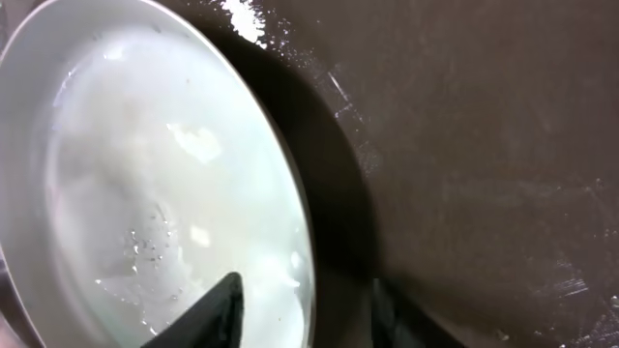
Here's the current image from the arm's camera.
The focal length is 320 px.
Would you say the plate at x=146, y=194 is left or right of the gripper? Left.
Which way in the onboard image, up or down, gets the tool pointing at the little white residue at x=247, y=20? Up.
Sideways adjustment for the little white residue at x=247, y=20? [millimetres] Left by 21 millimetres.
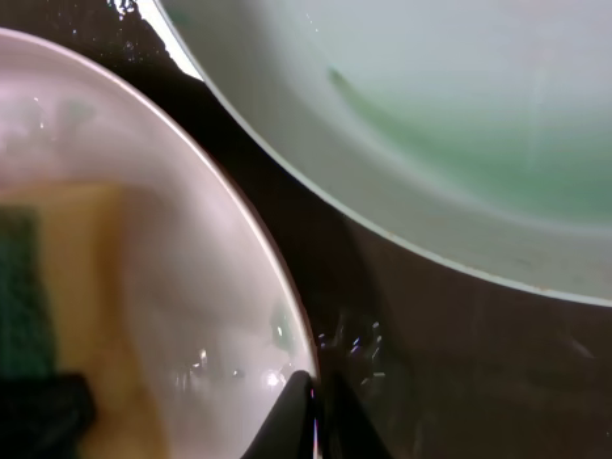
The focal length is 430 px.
Would you say the white plate at x=164, y=197 is left or right of the gripper? Left.
Which way in the onboard image, up or down, gets the tool pointing at the white plate at x=164, y=197? Up.
